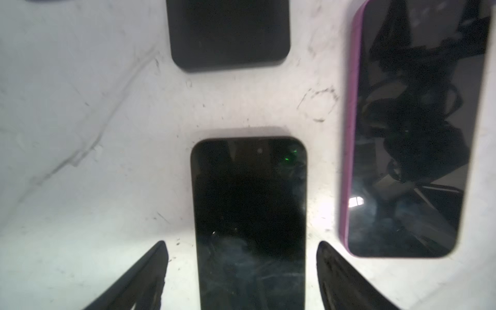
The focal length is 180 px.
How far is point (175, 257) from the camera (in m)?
0.126
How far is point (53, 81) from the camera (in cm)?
11.5
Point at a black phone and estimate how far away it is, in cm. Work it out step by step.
Location: (248, 173)
Edges: (194, 223), (305, 223)
Size in the image = 305 - 194 = 111 px
Physical size ≈ 7.1 cm
Distance = focal length · physical size / size in the image = 180 · 7.1 / 111 = 11.5 cm
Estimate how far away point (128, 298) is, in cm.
6.2
